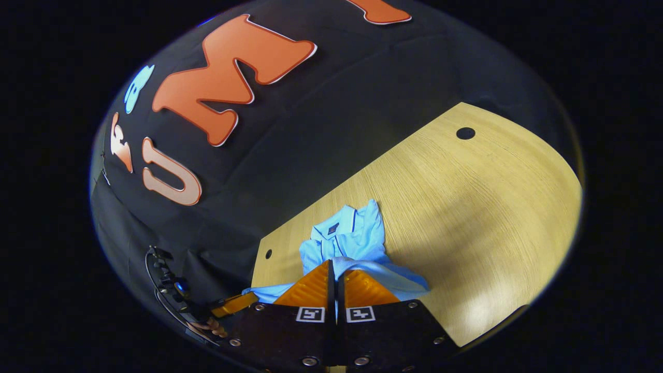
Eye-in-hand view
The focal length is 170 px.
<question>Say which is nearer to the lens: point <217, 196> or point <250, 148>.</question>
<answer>Point <250, 148></answer>
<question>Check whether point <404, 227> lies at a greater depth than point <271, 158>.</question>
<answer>Nope</answer>
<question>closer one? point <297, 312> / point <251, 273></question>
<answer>Point <297, 312></answer>
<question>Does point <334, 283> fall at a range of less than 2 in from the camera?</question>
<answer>Nope</answer>
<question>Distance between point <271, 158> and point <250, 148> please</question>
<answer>2.6 in</answer>
